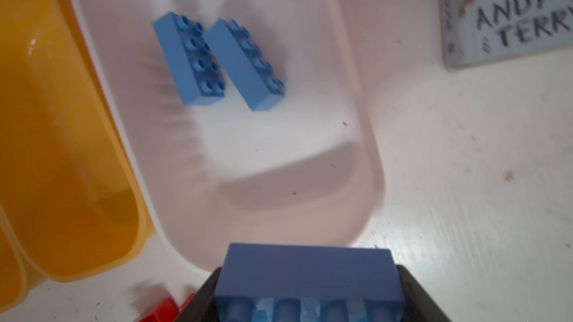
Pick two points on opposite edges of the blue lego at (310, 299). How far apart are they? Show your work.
Actual span ≈ 6.1 cm
Edges: (216, 299), (404, 299)
Span in the image = 404 - 216 = 188 px
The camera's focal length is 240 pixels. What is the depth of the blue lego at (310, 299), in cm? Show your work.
Distance = focal length · actual span / span in the image = 240 · 6.1 / 188 = 7.8 cm
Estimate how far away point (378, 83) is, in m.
0.18
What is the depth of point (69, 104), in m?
0.26
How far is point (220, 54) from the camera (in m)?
0.17
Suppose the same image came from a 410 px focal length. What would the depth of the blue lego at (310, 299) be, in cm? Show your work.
Distance = focal length · actual span / span in the image = 410 · 6.1 / 188 = 13.3 cm
